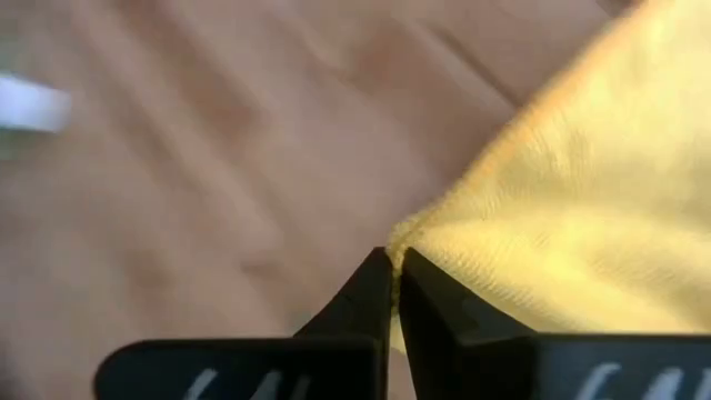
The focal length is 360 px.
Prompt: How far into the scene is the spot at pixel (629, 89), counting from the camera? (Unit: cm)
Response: 14.0

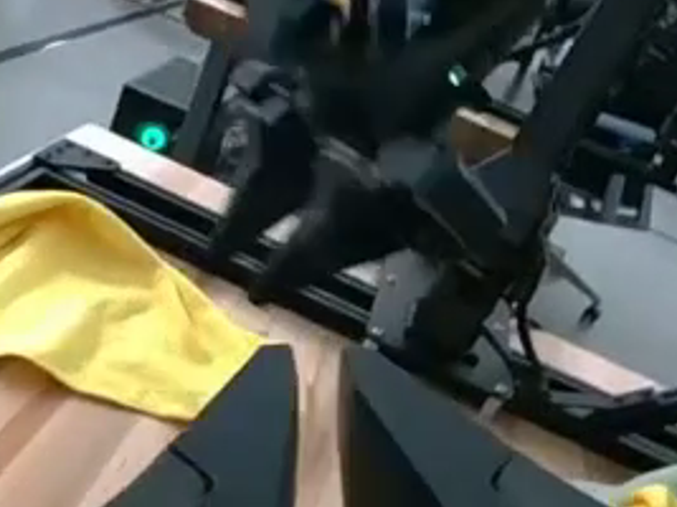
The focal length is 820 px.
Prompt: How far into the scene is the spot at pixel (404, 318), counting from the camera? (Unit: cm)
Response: 67.0

